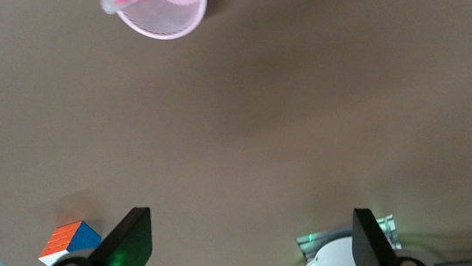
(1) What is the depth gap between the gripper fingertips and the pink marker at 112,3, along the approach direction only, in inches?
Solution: 6.3 in
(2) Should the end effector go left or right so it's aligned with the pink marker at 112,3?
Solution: left
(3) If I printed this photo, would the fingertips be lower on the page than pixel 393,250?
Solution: no
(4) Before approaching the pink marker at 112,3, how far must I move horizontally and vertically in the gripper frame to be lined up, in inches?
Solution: left by 5.5 in, then up by 4.9 in
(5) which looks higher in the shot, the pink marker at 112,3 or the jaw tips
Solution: the pink marker at 112,3
